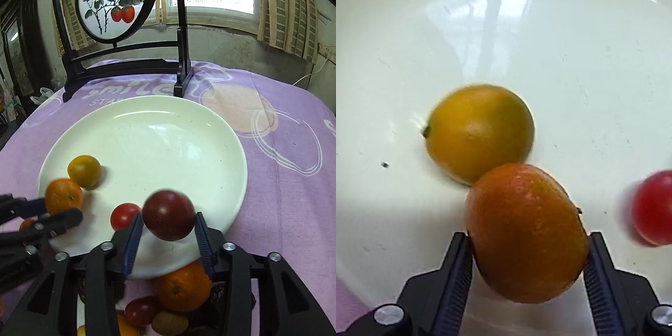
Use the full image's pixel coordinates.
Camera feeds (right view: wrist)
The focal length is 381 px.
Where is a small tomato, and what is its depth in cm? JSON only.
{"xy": [668, 208], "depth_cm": 13.8}
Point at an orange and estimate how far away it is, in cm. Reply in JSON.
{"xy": [527, 232], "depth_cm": 9.7}
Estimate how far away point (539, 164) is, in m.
0.167
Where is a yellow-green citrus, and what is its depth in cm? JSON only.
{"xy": [479, 130], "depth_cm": 13.0}
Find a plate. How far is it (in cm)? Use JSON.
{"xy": [594, 22], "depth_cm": 22.1}
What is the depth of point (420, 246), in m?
0.136
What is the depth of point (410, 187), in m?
0.148
